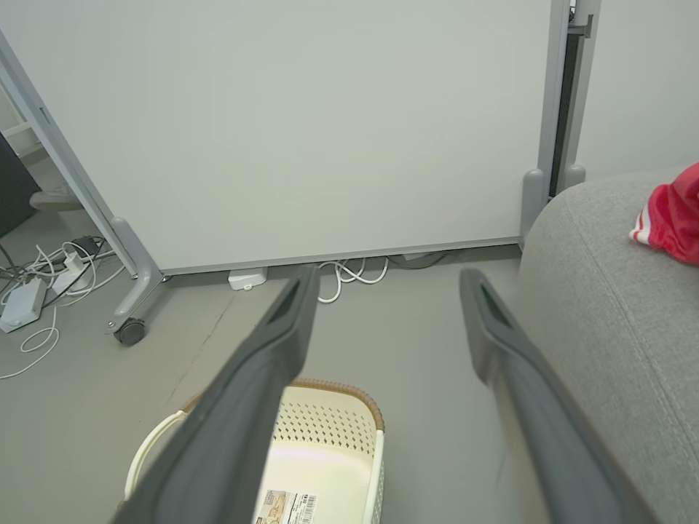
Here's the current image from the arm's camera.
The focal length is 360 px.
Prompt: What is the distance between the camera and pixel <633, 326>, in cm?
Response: 24.8

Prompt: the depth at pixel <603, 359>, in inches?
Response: 10.2

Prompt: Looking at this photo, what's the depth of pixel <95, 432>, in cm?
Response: 72.3

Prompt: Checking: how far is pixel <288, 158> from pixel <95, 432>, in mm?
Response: 652

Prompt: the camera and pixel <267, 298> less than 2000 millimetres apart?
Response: yes

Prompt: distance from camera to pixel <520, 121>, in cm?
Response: 62.5

